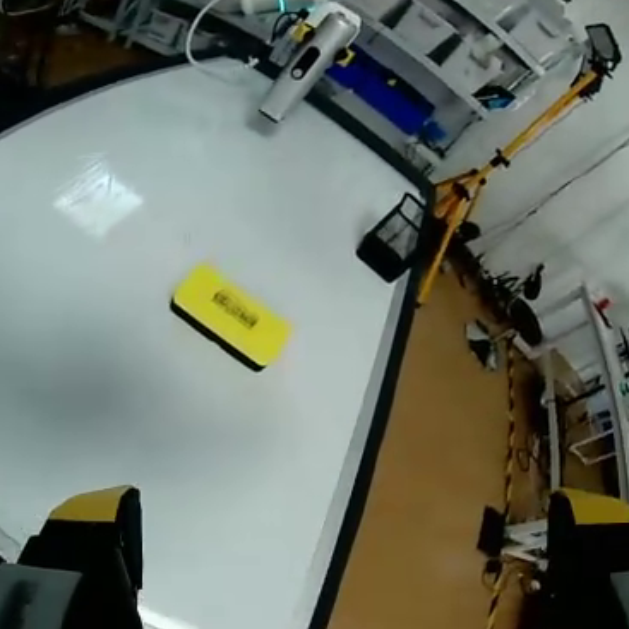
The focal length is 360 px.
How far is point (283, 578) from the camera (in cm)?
24.9
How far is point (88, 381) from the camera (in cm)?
23.2
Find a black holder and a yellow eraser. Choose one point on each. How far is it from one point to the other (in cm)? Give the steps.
Black holder: at (388, 249), depth: about 50.5 cm
Yellow eraser: at (208, 300), depth: about 30.1 cm
Difference in the image plane: about 20.5 cm
Depth difference = 50.5 - 30.1 = 20.4 cm
Distance = sqrt(difference in the image plane^2 + depth difference^2) = sqrt(20.5^2 + 20.4^2) = 28.9 cm
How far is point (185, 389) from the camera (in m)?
0.28
